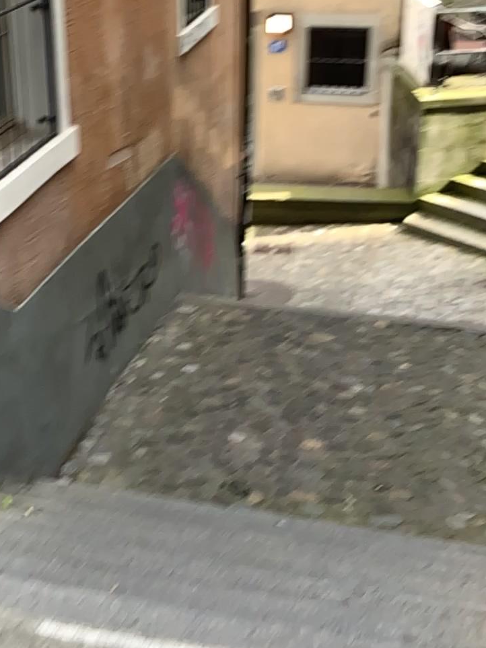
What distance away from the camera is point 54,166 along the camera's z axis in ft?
15.9

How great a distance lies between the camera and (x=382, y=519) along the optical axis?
4.77 meters

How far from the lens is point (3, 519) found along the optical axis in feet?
12.2

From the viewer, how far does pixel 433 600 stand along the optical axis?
326cm

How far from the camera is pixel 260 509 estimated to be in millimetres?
4784

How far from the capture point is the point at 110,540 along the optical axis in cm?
363

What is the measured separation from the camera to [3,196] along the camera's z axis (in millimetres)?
4306

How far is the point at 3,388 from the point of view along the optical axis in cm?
449
